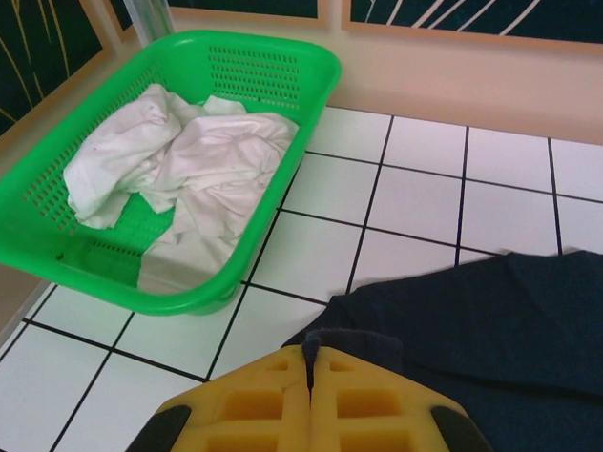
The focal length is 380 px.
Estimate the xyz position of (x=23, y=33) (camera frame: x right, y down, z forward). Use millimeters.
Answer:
(-282, -195, 379)

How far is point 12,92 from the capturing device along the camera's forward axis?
0.379 metres

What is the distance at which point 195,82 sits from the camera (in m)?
0.533

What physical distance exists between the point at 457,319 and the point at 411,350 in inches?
2.12

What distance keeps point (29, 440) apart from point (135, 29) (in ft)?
1.616

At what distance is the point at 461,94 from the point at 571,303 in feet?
0.927

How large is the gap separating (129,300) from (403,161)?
350 mm

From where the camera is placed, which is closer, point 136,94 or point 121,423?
point 121,423

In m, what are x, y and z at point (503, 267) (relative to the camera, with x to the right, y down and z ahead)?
(0.201, 0.041, 0.374)

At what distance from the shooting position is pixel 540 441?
283 millimetres

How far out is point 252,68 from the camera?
50.6 centimetres

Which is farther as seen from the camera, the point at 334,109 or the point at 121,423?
the point at 334,109

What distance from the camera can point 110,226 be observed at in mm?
427

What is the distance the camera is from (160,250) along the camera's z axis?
0.398m

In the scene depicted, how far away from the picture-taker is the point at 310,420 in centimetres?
6.0

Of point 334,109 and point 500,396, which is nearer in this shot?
point 500,396

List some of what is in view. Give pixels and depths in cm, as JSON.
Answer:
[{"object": "navy cloth", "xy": [492, 322], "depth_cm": 34.1}, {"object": "green basket", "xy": [282, 55], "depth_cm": 48.1}]

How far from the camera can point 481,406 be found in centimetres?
30.1
